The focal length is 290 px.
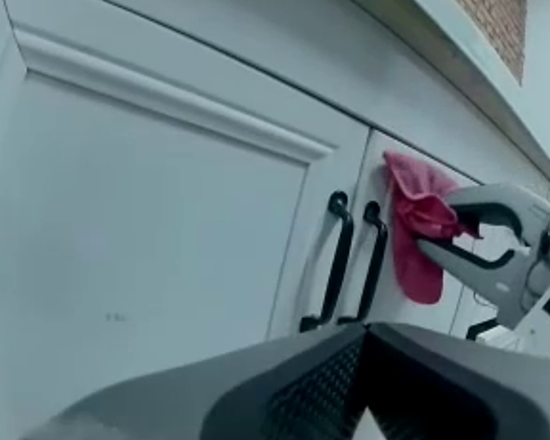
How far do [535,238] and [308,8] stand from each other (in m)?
0.25

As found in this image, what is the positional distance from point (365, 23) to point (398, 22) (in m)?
0.03

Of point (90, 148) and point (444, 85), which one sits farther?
point (444, 85)

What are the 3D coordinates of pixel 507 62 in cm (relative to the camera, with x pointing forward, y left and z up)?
(106.8, -121.6, 83.8)

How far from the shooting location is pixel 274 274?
0.734ft

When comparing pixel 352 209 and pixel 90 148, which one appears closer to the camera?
pixel 90 148

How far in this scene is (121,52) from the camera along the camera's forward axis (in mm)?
144

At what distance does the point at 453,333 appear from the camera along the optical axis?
0.37 metres

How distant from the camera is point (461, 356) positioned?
7.1 cm

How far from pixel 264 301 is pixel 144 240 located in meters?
0.10

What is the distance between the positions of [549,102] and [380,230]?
1718 millimetres

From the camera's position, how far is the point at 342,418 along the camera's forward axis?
0.305ft

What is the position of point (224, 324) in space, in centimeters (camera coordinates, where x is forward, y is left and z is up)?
(21.5, 3.8, -7.6)

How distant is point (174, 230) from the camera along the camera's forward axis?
187 mm

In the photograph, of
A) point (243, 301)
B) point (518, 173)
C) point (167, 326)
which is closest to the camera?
point (167, 326)

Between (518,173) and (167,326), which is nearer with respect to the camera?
(167,326)

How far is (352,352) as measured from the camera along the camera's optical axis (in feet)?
0.31

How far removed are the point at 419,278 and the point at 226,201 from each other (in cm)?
19.9

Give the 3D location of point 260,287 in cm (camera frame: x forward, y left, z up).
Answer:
(22.1, 1.1, -5.1)

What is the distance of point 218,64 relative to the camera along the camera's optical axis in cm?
16.7

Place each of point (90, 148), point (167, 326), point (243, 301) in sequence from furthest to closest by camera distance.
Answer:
point (243, 301) → point (167, 326) → point (90, 148)

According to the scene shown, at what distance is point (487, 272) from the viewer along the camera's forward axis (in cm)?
19.4

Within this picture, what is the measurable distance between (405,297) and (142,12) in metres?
0.34
